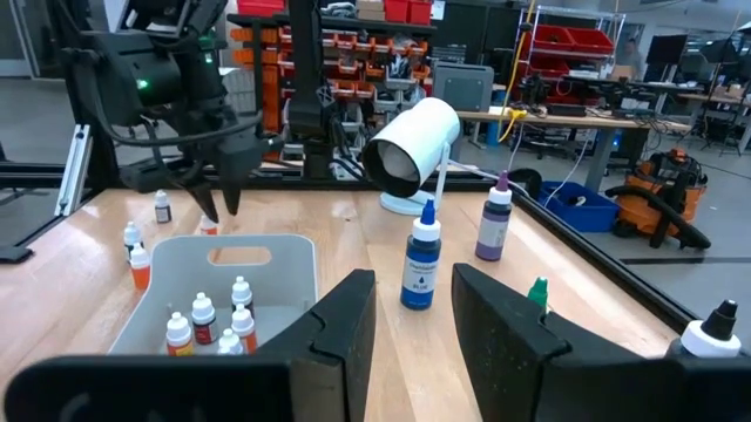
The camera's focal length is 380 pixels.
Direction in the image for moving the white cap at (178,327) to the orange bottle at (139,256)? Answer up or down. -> up
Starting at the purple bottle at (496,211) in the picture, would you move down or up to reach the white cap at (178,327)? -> down
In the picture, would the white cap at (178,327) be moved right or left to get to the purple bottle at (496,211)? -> right
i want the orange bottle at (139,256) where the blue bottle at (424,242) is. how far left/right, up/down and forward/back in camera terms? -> right by 11.0in; up by 0.6in; back by 0.7in
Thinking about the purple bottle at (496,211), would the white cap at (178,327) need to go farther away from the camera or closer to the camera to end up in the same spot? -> farther
